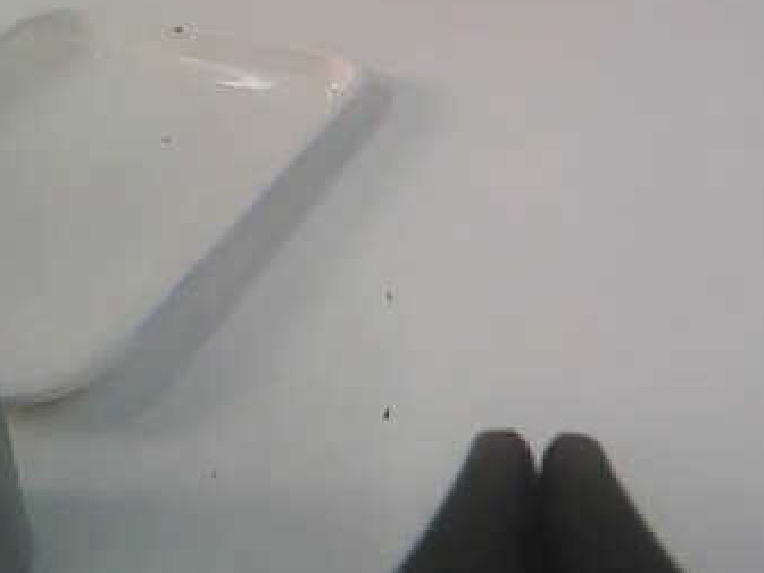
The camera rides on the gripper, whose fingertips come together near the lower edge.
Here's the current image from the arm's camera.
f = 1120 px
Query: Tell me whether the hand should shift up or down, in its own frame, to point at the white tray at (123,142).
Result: down
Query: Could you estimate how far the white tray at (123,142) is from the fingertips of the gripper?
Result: 414 millimeters
